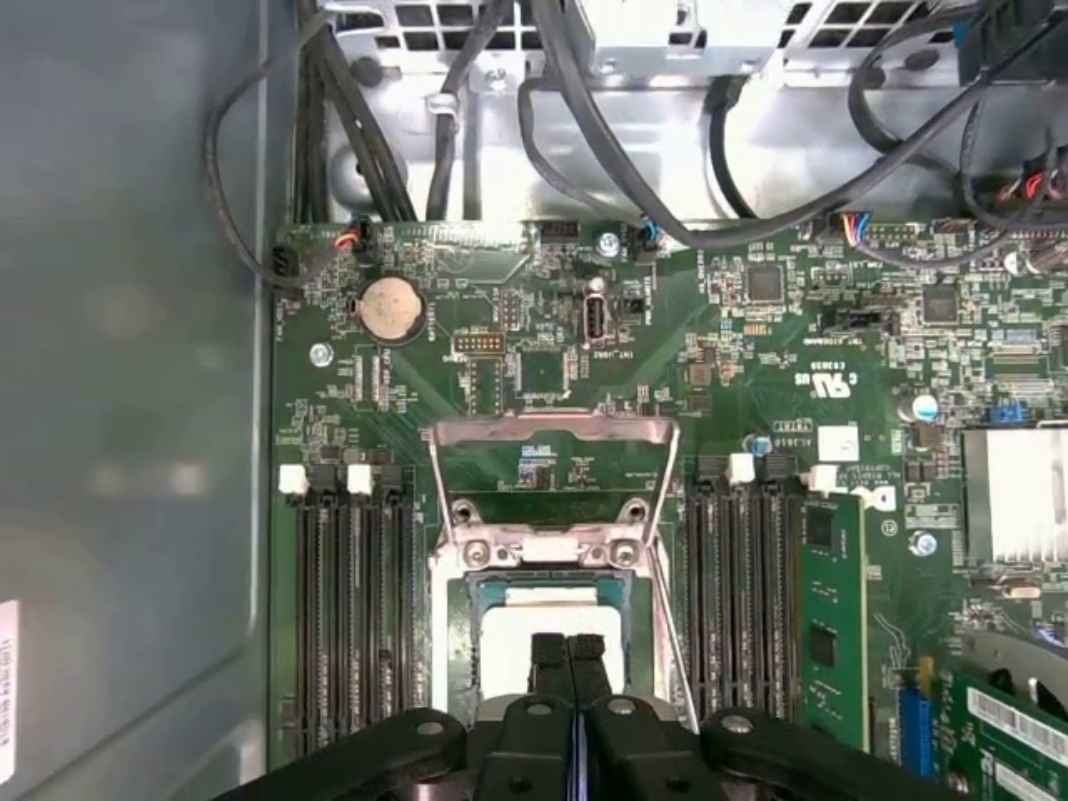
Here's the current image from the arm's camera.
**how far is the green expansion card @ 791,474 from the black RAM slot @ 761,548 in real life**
25 mm

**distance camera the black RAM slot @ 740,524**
209 mm

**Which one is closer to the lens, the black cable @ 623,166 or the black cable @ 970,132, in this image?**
the black cable @ 623,166

